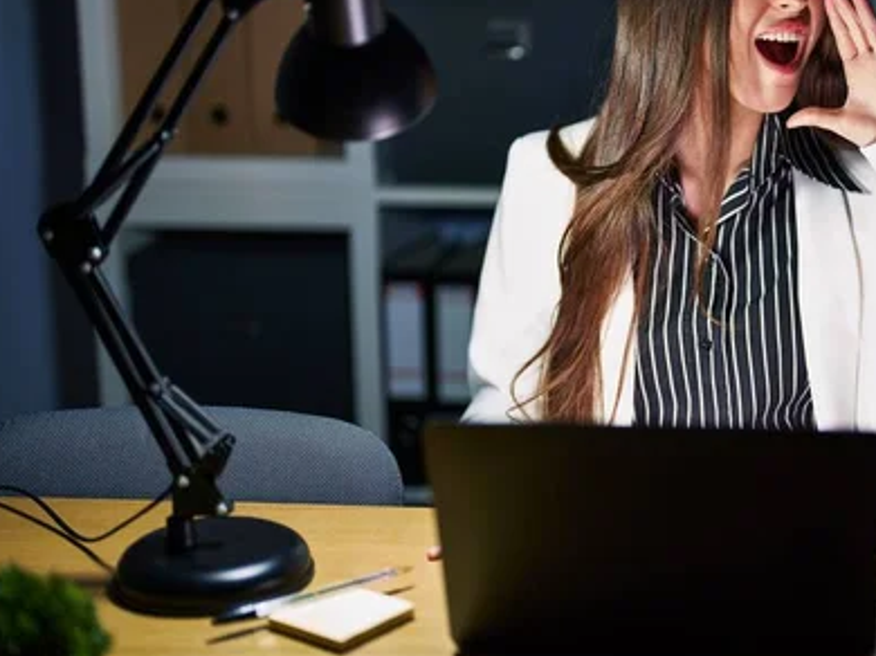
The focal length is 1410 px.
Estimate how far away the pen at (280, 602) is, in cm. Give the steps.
Edges: (213, 622), (405, 572)
Real size across the line of sight ~ 15.6 cm
Size in the image = sqrt((405 - 213)**2 + (622 - 572)**2) = 198 px
Depth = focal length * real size / size in the image = 1410 * 15.6 / 198 = 111.1 cm
